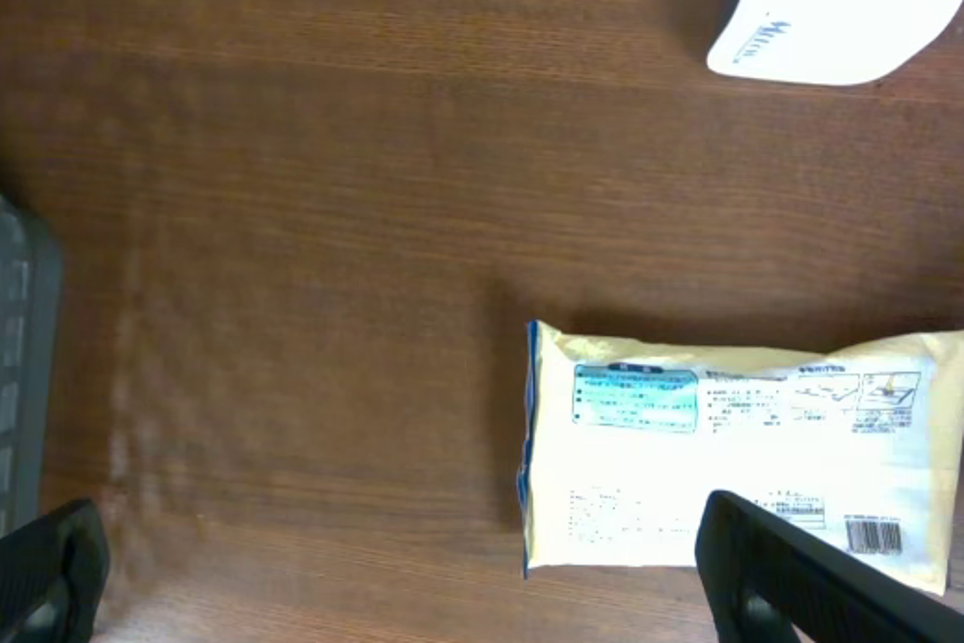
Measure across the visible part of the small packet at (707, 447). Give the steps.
Real size ≈ 21.6 cm
Edges: (528, 437), (958, 463)
Apparent size = √((958 − 528)² + (463 − 437)²) = 431 px
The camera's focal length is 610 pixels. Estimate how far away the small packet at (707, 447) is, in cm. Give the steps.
Distance from the camera = focal length × real size ÷ apparent size = 610 × 21.6 ÷ 431 = 30.6 cm
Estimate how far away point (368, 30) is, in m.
0.352
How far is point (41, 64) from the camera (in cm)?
37.6
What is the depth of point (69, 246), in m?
0.377
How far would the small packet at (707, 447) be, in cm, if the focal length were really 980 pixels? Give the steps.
Distance from the camera = focal length × real size ÷ apparent size = 980 × 21.6 ÷ 431 = 49.1 cm
